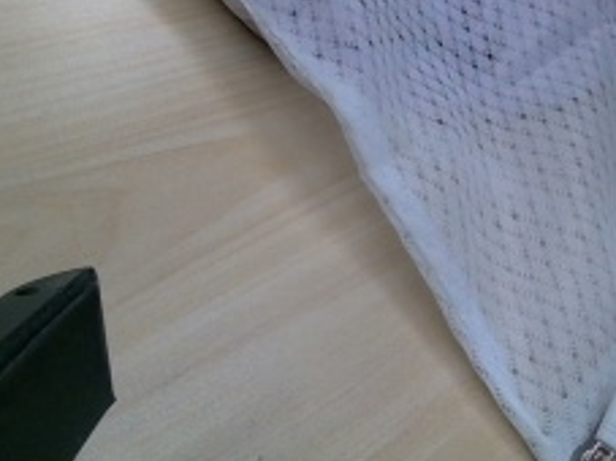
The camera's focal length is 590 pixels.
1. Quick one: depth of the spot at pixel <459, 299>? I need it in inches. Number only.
7.0
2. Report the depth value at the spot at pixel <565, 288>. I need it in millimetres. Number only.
186
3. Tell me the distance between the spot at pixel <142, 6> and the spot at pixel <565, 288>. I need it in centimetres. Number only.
18.8
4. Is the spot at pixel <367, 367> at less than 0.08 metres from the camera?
No
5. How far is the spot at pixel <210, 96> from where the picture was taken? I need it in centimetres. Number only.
21.7
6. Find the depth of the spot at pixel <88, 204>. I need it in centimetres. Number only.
18.3
